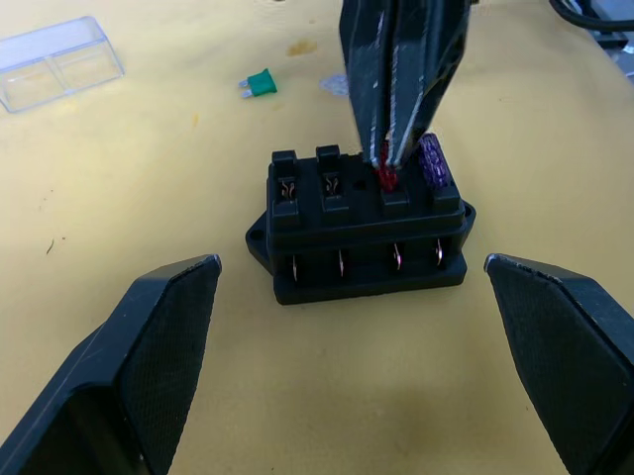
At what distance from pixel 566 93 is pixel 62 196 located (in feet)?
0.784

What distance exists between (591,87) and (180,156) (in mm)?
202

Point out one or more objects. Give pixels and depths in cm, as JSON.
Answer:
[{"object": "red fuse", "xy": [384, 180], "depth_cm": 11.7}, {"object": "purple fuse", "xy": [434, 159], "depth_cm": 11.4}]

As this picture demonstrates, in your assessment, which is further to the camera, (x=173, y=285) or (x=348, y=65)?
(x=348, y=65)

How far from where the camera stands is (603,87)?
19.0cm

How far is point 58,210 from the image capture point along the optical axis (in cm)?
16.2

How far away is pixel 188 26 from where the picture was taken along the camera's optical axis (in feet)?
0.821

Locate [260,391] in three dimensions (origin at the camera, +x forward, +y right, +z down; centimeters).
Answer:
(11.4, -1.7, 4.7)

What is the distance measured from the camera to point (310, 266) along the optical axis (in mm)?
126

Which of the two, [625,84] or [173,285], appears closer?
[173,285]

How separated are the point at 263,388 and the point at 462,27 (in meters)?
0.113

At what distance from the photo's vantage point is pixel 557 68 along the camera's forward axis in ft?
0.659

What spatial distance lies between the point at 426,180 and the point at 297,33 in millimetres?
166

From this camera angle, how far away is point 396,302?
0.130m

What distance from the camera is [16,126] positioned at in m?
0.198

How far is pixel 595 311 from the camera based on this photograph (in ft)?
0.217

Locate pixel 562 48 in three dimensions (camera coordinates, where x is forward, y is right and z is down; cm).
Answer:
(21.2, 13.6, -10.2)

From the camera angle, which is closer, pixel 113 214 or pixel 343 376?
pixel 343 376
